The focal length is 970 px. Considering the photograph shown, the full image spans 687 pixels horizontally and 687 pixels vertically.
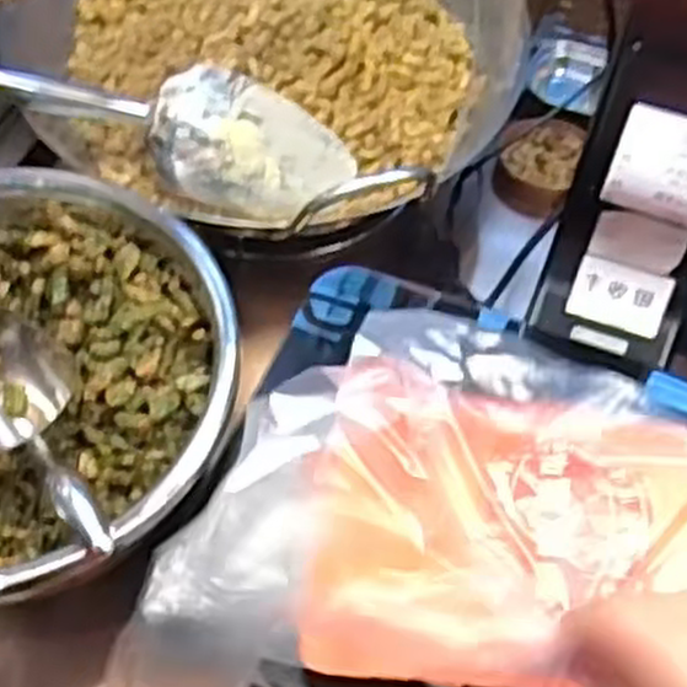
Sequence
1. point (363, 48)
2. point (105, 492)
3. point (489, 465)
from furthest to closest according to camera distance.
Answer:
point (363, 48), point (105, 492), point (489, 465)

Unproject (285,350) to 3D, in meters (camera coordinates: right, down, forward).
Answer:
(-0.036, 0.005, 0.612)

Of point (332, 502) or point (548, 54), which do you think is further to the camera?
point (548, 54)

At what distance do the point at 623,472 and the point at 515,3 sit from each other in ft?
1.017

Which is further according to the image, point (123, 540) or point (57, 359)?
point (57, 359)

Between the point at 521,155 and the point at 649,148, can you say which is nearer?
the point at 649,148

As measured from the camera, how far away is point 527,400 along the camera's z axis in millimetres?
549

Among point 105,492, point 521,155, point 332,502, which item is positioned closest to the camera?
point 332,502

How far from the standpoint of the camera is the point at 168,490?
0.515 meters

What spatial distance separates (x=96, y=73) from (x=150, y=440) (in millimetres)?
297

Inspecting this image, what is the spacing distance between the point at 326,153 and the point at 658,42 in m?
0.238

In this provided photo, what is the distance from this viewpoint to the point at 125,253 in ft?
2.036

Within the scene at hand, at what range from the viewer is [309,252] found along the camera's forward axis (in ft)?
2.634

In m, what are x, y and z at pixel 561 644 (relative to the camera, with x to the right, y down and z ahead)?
(0.090, 0.124, 0.394)

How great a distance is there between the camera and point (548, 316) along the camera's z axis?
0.634 metres

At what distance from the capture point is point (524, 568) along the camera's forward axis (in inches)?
18.86

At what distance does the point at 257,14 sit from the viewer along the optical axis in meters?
0.678

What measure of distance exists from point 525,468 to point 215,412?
0.172m

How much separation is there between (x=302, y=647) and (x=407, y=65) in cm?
43.0

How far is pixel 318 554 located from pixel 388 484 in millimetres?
52

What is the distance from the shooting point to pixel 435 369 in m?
0.527

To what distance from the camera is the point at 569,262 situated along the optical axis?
632 mm

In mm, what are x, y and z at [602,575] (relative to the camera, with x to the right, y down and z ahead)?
(128, 114, 473)
